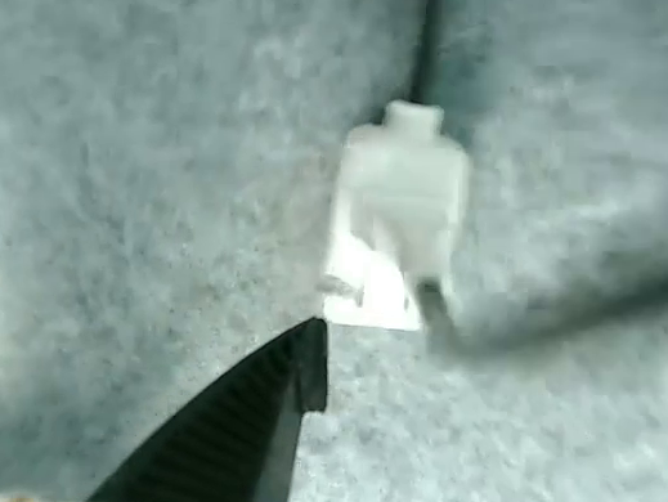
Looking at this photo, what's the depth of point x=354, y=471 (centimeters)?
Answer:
20.1 centimeters or so.
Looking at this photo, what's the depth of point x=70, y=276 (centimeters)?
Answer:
17.2 centimeters or so.
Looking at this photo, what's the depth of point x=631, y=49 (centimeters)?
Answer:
13.2 centimeters or so.
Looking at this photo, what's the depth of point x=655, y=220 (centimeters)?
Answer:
15.1 centimeters or so.
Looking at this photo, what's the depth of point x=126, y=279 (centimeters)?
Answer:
17.1 centimeters or so.
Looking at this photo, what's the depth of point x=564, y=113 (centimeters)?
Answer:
14.0 centimeters or so.
